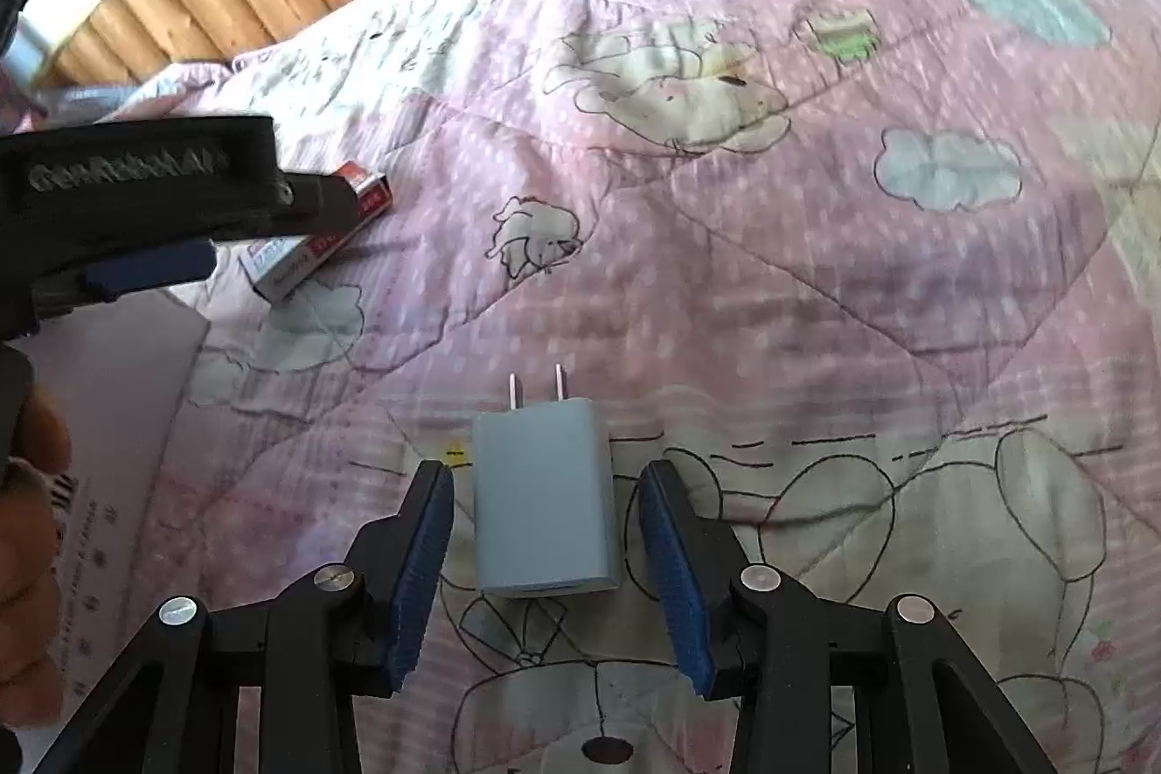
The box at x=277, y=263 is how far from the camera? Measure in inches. Roughly 8 in.
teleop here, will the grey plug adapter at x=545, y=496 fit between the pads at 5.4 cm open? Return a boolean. True
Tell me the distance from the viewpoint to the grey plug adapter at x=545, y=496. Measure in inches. Roughly 4 in.
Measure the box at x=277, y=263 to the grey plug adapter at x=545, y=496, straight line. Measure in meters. It's about 0.16 m.
